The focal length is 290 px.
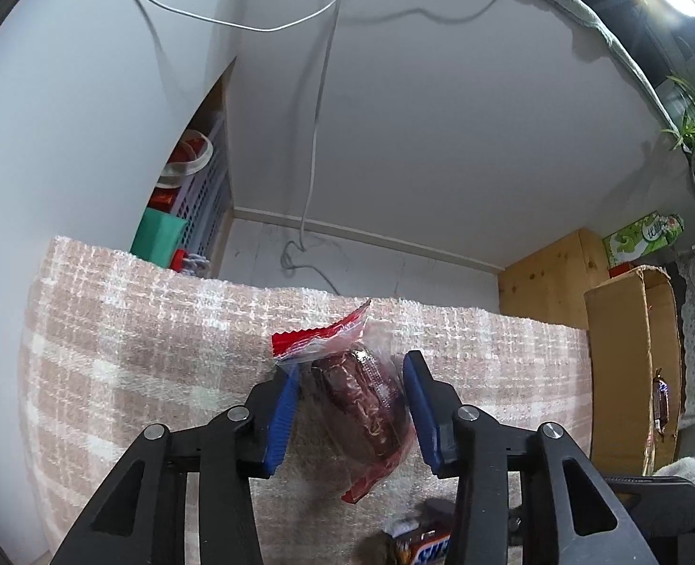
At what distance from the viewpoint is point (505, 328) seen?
0.159m

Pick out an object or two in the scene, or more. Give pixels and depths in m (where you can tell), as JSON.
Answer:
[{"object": "wooden cabinet", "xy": [543, 280], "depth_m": 0.811}, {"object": "cardboard box", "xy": [629, 361]}, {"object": "wrapped snack", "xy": [362, 399], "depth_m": 0.097}, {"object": "checked cloth", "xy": [145, 356], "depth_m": 0.102}, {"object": "basket shelf", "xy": [202, 181], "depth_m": 0.468}]

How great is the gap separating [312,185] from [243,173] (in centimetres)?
17.3

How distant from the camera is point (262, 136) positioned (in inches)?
20.61

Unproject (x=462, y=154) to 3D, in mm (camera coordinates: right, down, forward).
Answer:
(230, -258, 516)

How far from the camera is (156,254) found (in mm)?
315

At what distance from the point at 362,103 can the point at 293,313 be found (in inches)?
17.61

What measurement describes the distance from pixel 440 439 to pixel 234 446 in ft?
0.181

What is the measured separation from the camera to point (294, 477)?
10.6 centimetres

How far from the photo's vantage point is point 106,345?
9.6 cm

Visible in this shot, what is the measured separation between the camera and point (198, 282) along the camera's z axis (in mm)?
120

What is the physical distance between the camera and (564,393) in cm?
16.2

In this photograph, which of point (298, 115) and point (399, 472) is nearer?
point (399, 472)

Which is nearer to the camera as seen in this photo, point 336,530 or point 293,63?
point 336,530

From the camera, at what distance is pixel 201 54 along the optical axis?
23.1 centimetres

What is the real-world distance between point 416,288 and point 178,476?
36.58 inches

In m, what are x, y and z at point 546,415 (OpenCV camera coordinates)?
(0.136, 0.091, 0.151)

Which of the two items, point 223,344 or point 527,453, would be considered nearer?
point 527,453
